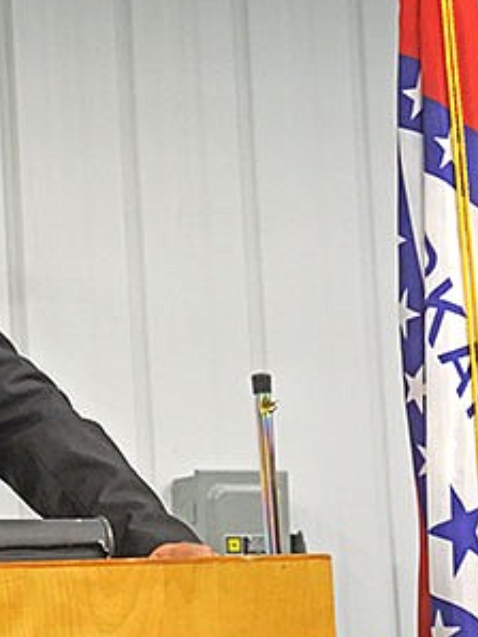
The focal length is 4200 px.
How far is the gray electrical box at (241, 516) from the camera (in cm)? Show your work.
Edges: (169, 505), (291, 505)
Physical size ≈ 27.4 cm
Apparent size = 291 − 169 = 122 px
Depth = focal length × physical size / apparent size = 4200 × 27.4 / 122 = 943.3 cm
